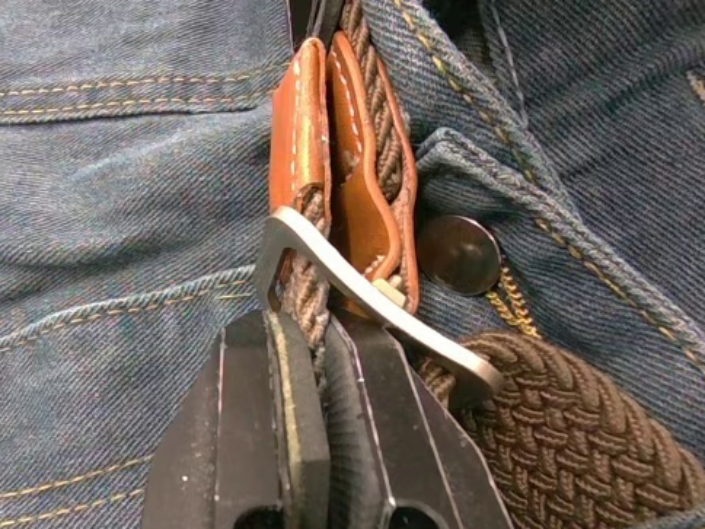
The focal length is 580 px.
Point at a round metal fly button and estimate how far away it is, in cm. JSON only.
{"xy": [458, 252], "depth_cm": 9.6}
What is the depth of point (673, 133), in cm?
9.8
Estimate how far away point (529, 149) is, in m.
0.090
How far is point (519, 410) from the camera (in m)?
0.082
